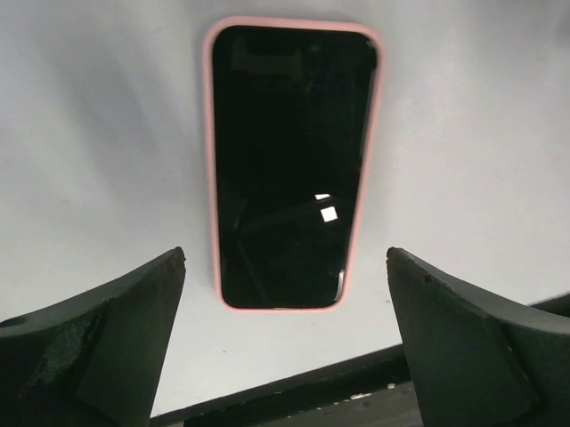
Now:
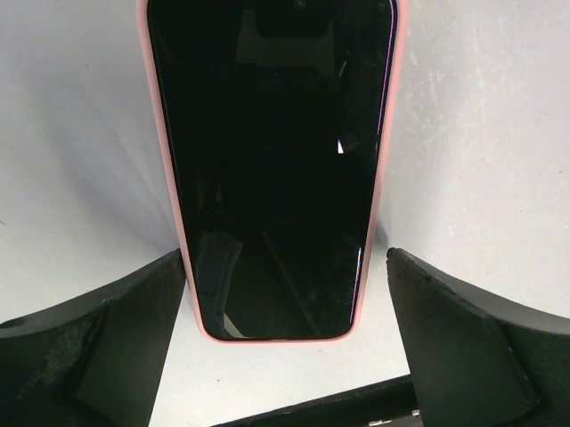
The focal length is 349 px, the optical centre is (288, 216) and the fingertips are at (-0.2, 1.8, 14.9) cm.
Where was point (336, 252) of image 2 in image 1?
[327, 231]
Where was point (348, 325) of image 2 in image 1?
[337, 294]
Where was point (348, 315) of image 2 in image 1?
[338, 287]
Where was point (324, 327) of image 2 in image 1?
[319, 297]
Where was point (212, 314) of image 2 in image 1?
[228, 279]
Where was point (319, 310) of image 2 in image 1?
[315, 281]
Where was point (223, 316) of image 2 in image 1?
[238, 282]
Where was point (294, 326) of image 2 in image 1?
[294, 296]
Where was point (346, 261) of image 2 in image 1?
[336, 240]
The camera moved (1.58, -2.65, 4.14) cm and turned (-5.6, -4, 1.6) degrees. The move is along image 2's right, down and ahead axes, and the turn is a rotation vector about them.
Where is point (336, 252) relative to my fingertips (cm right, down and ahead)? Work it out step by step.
Same point in image 1: (327, 231)
Lens distortion: small
With the camera's turn undone = (327, 231) rotated by (5.6, 4, -1.6) degrees = (352, 195)
Parallax in y = 195 - 252 = -57 px
Pixels from centre = 195 - 216 = -21 px
Depth = (focal length * move down - pixels from centre * move ahead) / parallax = (349 * (-2.65) - (-21) * 4.14) / (-57) = (-924.85 - (-86.94)) / (-57) = -837.91 / (-57) = 14.7 cm
Right of the camera = (x - centre x) * depth / focal length = (336 - 288) * 14.7 / 349 = 2.0 cm
Down from the camera = (y - centre y) * depth / focal length = (252 - 216) * 14.7 / 349 = 1.5 cm
From the fingertips = (right, down, depth) - fingertips = (2.0, 1.5, 14.7) - (-0.2, 1.8, 14.9) = (2.2, -0.3, -0.2) cm
Between the fingers? maybe
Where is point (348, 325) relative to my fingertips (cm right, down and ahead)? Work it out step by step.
Same point in image 1: (337, 294)
Lens distortion: small
With the camera's turn undone = (337, 294) rotated by (5.6, 4, -1.6) degrees = (363, 258)
Parallax in y = 258 - 325 = -67 px
Pixels from centre = 258 - 216 = 42 px
Depth = (focal length * move down - pixels from centre * move ahead) / parallax = (349 * (-2.65) - 42 * 4.14) / (-67) = (-924.85 - 173.88) / (-67) = -1098.73 / (-67) = 16.4 cm
Right of the camera = (x - centre x) * depth / focal length = (348 - 288) * 16.4 / 349 = 2.8 cm
Down from the camera = (y - centre y) * depth / focal length = (325 - 216) * 16.4 / 349 = 5.1 cm
From the fingertips = (right, down, depth) - fingertips = (2.8, 5.1, 16.4) - (-0.2, 1.8, 14.9) = (3.0, 3.3, 1.5) cm
Between the fingers? no
